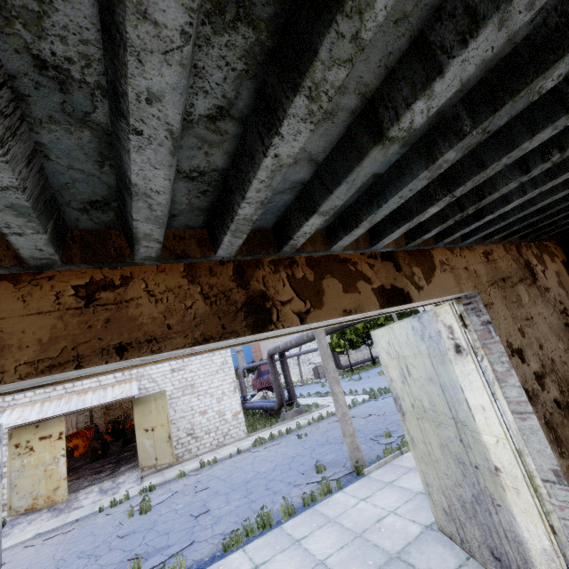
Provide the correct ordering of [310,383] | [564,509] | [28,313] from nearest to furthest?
1. [28,313]
2. [564,509]
3. [310,383]

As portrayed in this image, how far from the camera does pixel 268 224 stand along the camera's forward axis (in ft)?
7.16

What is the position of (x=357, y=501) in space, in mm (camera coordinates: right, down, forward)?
(1897, 5623, 7359)

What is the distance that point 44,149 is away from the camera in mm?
1132

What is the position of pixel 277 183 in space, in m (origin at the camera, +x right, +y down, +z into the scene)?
(-0.03, -0.52, 1.45)

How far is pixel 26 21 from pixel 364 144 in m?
1.27

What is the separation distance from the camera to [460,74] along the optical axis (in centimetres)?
110

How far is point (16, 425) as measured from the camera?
14.7 meters

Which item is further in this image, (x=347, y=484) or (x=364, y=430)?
(x=364, y=430)

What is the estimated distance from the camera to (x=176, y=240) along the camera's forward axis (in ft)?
6.32

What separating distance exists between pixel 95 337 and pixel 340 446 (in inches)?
500

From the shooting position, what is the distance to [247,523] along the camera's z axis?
781cm

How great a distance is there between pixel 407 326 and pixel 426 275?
1977mm

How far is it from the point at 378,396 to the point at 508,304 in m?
18.6

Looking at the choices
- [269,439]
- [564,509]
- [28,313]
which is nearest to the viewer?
[28,313]

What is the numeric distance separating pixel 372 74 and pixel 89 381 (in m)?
20.6

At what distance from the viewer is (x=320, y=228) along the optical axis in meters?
2.48

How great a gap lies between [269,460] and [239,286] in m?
13.1

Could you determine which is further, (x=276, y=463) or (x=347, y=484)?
(x=276, y=463)

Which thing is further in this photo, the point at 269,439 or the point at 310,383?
the point at 310,383

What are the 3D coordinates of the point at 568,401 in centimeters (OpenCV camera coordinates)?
(352, 145, 352)

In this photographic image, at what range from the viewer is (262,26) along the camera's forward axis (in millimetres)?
923

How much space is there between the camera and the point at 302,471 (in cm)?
1018
